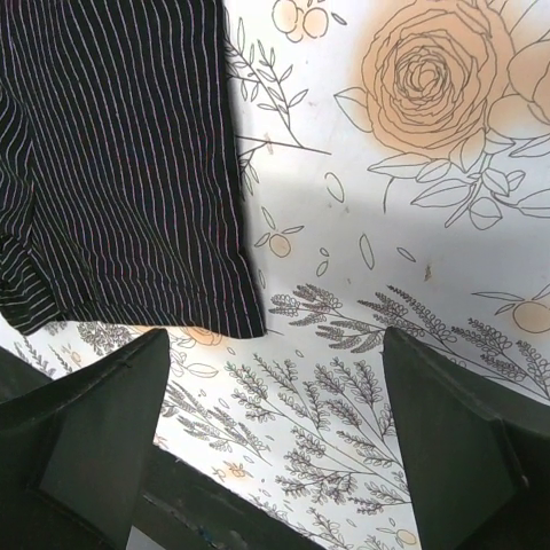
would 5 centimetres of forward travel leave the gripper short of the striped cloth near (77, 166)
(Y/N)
Y

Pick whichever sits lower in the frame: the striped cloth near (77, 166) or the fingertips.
the fingertips

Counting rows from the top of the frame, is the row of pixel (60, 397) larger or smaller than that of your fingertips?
larger

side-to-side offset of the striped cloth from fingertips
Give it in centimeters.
left 9

